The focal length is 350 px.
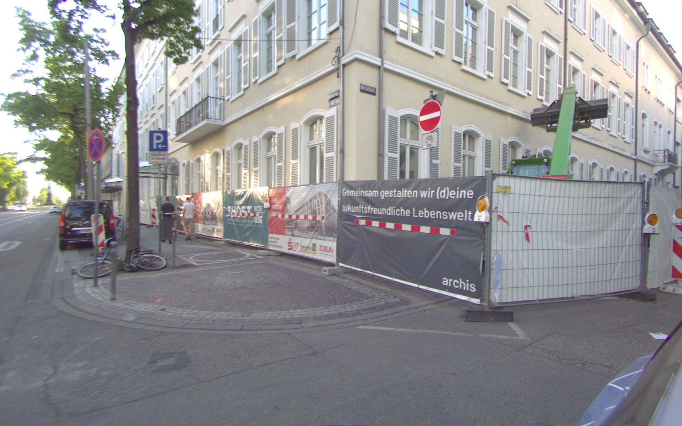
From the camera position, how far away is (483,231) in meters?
5.06

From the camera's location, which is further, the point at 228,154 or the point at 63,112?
the point at 63,112

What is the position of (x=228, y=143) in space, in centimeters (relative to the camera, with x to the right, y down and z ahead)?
(-452, -262, 1480)

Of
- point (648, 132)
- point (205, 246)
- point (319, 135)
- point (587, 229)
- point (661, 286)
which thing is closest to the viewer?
point (587, 229)

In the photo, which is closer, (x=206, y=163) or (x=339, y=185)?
(x=339, y=185)

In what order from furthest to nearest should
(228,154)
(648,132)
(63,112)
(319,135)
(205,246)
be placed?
(648,132)
(63,112)
(228,154)
(205,246)
(319,135)

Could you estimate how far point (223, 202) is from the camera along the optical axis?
13.2 m

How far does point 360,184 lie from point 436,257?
2240mm

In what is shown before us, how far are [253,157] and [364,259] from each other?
23.9ft

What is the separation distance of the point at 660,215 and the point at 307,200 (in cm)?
699

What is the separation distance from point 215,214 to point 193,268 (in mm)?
5889

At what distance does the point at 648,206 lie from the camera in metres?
6.11

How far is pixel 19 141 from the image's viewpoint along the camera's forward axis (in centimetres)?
4673

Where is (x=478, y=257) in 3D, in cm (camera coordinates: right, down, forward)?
(204, 67, 504)

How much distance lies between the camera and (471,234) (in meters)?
5.20

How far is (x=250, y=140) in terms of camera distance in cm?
1305

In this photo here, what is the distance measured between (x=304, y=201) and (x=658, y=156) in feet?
96.8

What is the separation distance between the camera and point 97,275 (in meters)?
6.78

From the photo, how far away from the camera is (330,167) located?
29.7 ft

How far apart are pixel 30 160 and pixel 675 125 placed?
7212 centimetres

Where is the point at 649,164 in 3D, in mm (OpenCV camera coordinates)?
(21200, -2886, 23917)

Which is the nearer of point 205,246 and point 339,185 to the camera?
point 339,185

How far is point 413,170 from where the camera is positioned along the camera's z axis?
33.4ft
